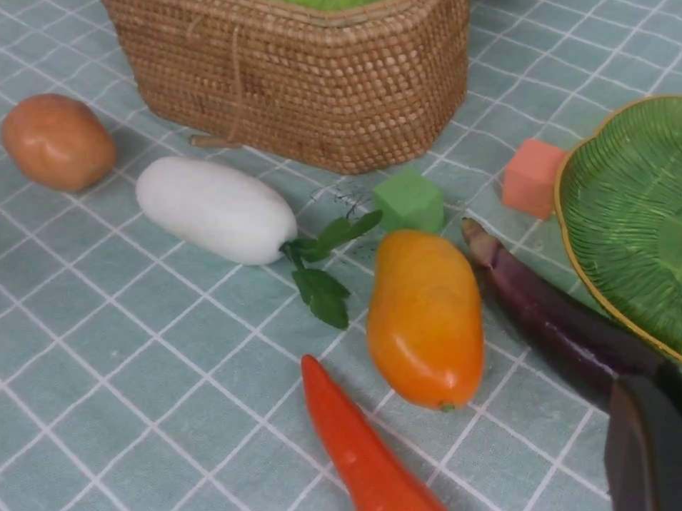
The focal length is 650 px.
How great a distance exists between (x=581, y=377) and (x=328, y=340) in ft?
0.501

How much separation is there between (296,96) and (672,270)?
27.7 centimetres

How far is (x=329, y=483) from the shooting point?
1.135ft

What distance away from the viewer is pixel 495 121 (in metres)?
0.515

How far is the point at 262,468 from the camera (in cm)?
35.7

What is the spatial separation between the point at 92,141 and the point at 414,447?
31.2cm

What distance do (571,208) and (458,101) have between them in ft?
0.502

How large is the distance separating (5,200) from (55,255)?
0.265ft

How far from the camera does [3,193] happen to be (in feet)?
1.735

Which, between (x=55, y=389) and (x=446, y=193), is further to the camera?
(x=446, y=193)

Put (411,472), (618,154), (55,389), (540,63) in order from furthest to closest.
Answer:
1. (540,63)
2. (618,154)
3. (55,389)
4. (411,472)

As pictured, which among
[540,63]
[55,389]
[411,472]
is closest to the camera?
[411,472]

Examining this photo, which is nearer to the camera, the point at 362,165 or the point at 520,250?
the point at 520,250

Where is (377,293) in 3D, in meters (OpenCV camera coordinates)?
(0.021, 0.022, 0.368)

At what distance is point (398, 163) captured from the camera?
1.631 ft

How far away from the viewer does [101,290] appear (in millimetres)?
453

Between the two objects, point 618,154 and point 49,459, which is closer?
point 49,459

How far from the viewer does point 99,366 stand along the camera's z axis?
0.414 metres

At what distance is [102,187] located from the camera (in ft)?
1.703

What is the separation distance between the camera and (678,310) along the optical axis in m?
0.383

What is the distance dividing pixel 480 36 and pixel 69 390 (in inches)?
17.60

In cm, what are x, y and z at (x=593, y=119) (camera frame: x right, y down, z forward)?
(20.1, -10.8, 50.2)

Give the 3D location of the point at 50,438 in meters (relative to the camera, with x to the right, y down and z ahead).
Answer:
(-0.165, 0.105, 0.387)
